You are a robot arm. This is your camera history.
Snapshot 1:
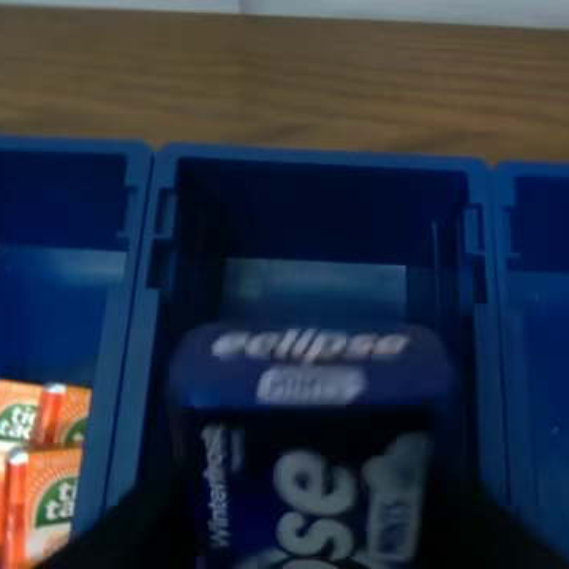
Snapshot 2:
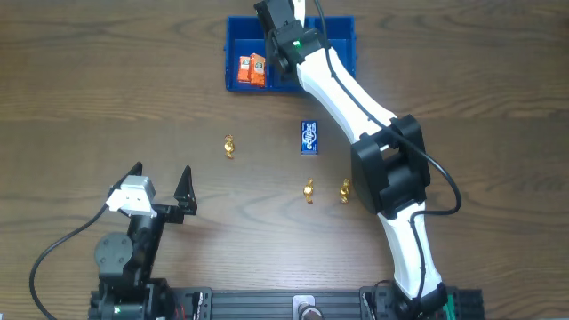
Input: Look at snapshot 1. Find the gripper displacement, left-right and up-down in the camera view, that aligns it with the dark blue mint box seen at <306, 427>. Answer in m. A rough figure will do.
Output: left 0.00 m; up 0.03 m
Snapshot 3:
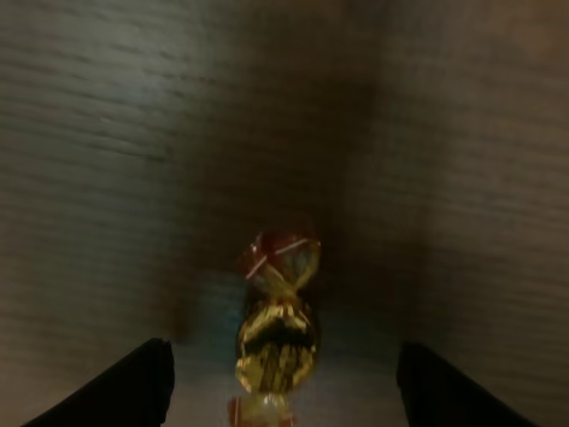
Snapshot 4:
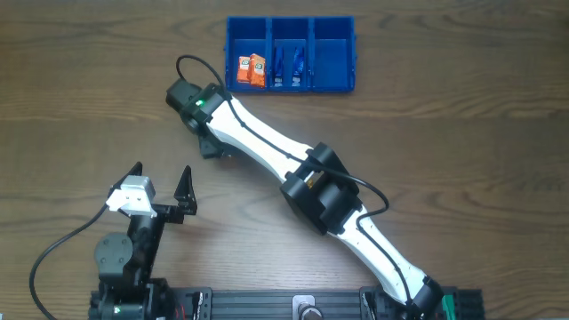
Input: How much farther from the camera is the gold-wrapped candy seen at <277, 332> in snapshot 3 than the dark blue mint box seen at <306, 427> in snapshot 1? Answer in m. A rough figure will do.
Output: 0.03 m
